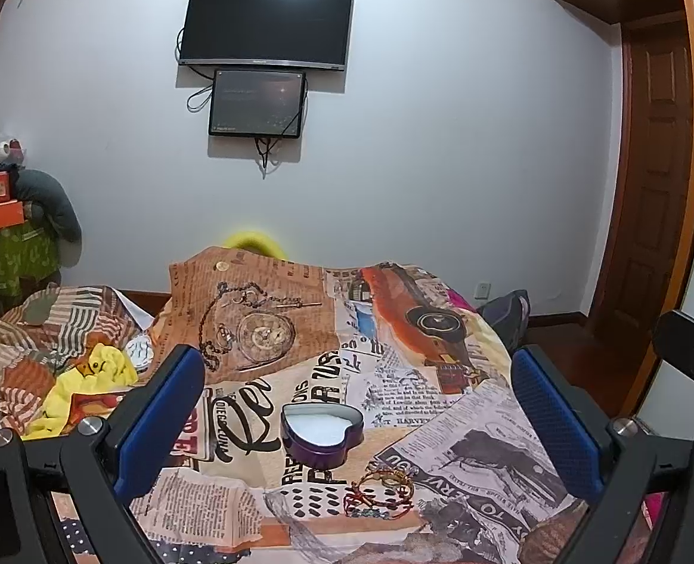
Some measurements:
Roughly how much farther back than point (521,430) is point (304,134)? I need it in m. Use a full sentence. The range offset of point (304,134) beyond point (521,430) is 1.06 m.
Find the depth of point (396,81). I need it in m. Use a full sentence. The distance between the lens and point (396,81) is 1.47 m.
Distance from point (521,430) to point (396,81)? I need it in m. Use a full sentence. The straight-line distance between point (396,81) and point (521,430) is 1.52 m.
